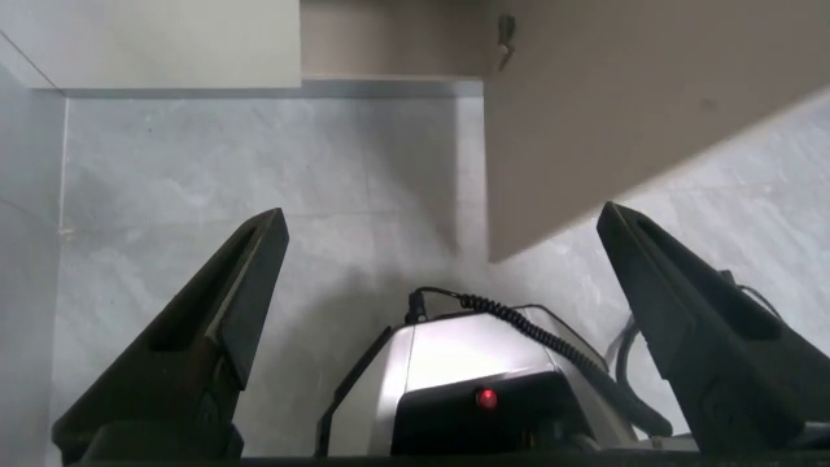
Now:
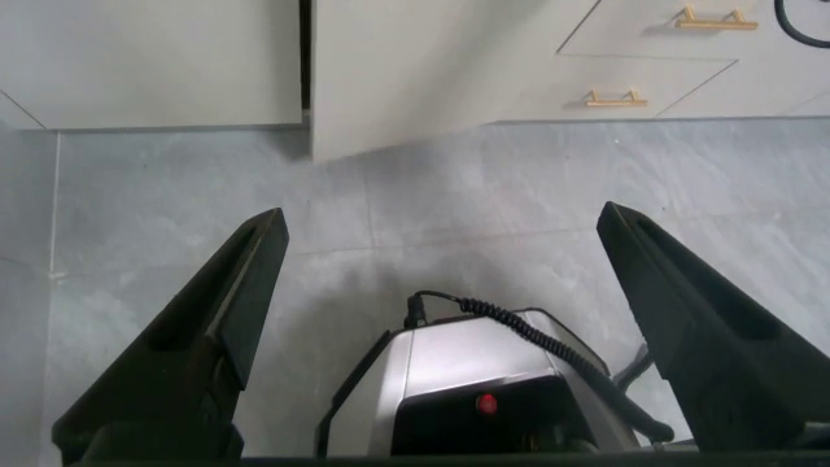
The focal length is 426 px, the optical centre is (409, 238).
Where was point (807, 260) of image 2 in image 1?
[796, 232]
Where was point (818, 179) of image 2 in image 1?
[810, 155]
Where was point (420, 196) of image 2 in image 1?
[417, 163]
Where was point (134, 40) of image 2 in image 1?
out of view
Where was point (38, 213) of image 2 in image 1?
[48, 170]
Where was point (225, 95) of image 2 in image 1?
[227, 55]
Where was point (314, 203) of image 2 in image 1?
[314, 167]
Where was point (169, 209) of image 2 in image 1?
[173, 171]
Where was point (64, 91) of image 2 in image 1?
[73, 47]
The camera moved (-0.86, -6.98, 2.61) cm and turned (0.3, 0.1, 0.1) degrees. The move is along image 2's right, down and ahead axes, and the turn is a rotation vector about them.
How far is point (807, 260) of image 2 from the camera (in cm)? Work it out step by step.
Same point in image 1: (796, 232)
Lens distortion: too large to triangulate
Depth ≈ 111.9 cm
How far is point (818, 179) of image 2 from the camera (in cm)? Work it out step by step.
Same point in image 1: (810, 155)
Lens distortion: too large to triangulate
Depth ≈ 122.5 cm
